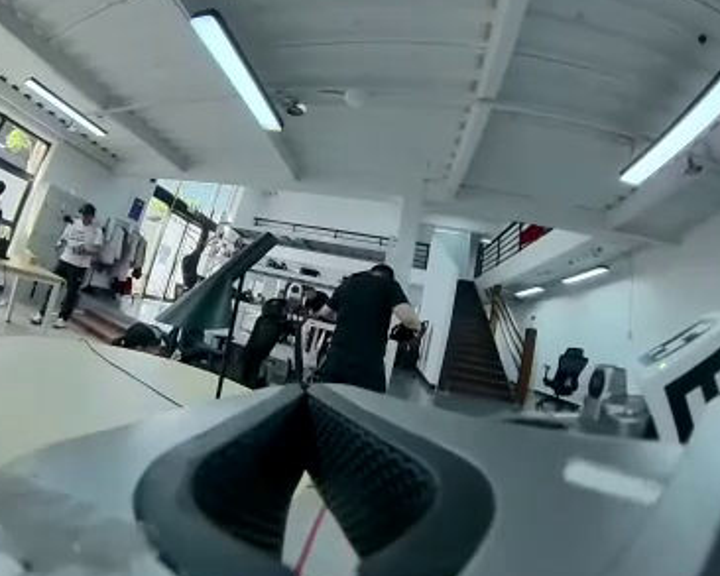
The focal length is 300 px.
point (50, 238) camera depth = 2.54 metres
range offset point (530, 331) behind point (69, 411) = 4.04 metres
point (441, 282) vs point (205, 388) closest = point (205, 388)
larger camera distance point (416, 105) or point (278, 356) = point (278, 356)
